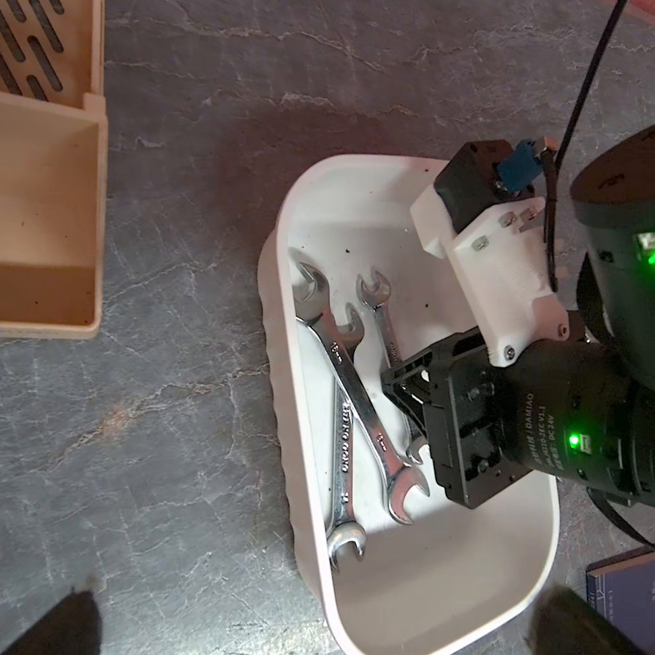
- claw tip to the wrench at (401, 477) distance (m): 0.22
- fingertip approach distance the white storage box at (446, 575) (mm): 138
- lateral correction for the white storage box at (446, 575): right
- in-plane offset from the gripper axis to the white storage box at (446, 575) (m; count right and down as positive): 0.08, 0.16
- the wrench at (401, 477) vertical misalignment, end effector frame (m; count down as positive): 0.12
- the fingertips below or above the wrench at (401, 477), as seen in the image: below
